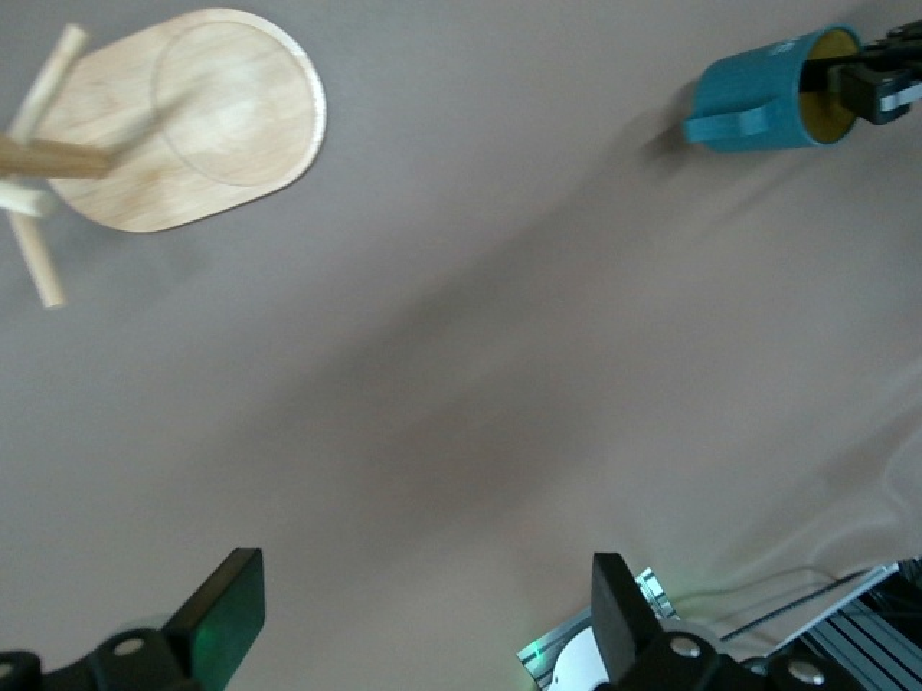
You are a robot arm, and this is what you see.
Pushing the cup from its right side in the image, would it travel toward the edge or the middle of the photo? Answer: the middle
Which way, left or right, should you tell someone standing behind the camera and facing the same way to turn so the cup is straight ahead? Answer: right
